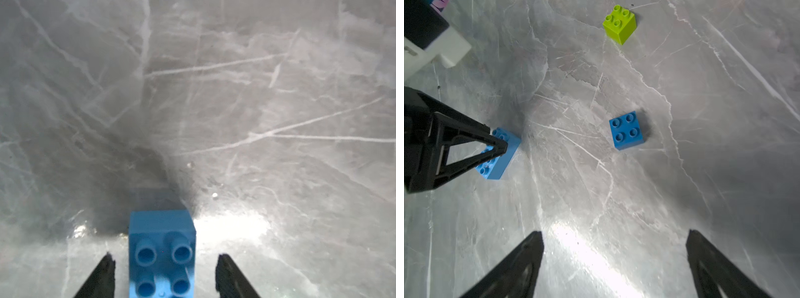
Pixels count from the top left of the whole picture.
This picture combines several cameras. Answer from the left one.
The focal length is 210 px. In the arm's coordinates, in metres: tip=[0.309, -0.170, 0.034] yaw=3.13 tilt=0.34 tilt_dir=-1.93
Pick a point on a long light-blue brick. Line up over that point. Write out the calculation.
Long light-blue brick: at (161, 269)
Going straight down, the gripper lands at: (169, 265)
Offset right in the picture: about -0.004 m
Offset up in the picture: about -0.001 m
Picture right, in the arm's axes = (cos(yaw), sin(yaw)) = (cos(3.13), sin(3.13)) = (-1.000, 0.012)
Picture up, in the arm's axes = (-sin(yaw), cos(yaw)) = (-0.012, -1.000)
Move = offset right * picture right + offset up * picture up = -0.004 * (-1.000, 0.012) + (-0.001) * (-0.012, -1.000) = (0.004, 0.001) m
Goal = tip + move = (0.309, -0.170) + (0.004, 0.001) = (0.313, -0.169) m
Length of the move = sqrt(0.004^2 + 0.001^2) = 0.004 m
Lined up already (within 0.02 m)? 0.004 < 0.02, so yes
